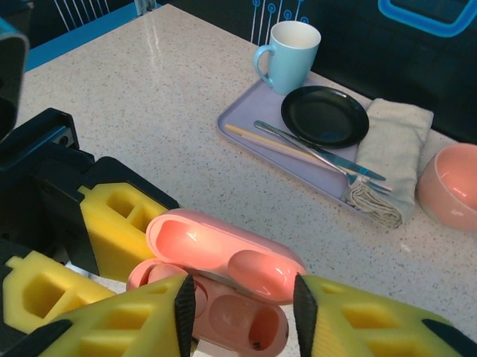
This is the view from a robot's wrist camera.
If the arm jogs its gripper a bit to the left in the camera image, does that move it toward or away from the pink cup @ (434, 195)?
away from

If you pull the pink cup toward the centre of the photo, on which side of it are you, left or right?
left

